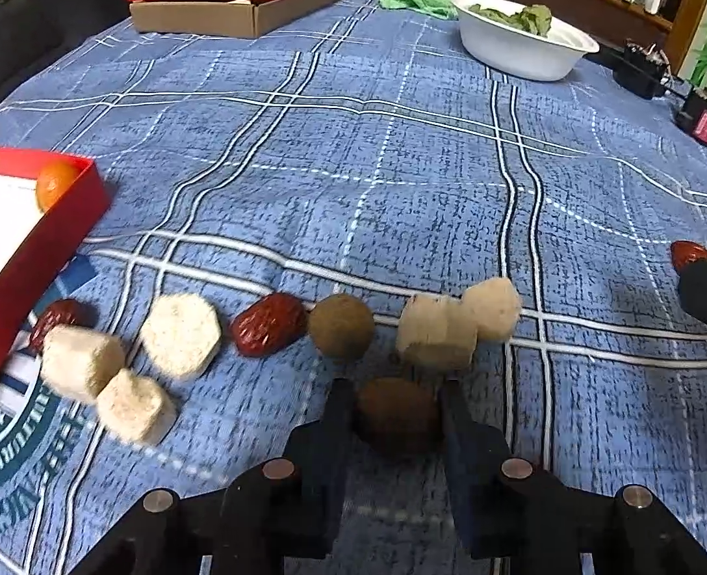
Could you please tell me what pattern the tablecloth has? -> The blue cloth has white and dark striped lines crossing in a plaid pattern, with small dark dashes in between.
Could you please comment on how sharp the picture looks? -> The picture is somewhat soft and grainy, though the main items can still be made out.
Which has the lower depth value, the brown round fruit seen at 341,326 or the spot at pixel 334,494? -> the spot at pixel 334,494
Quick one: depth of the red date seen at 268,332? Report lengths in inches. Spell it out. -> five inches
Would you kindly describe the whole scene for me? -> A dark two-fingered gripper reaches over a table covered with a blue patterned cloth and has a brown rounded item between its fingers. Pale chunky pieces, wrinkled red dates and another round brown item lie in front of it. A red box with an orange item is at the left, and a cardboard box and a white bowl with greenish leafy contents sit towards the back.
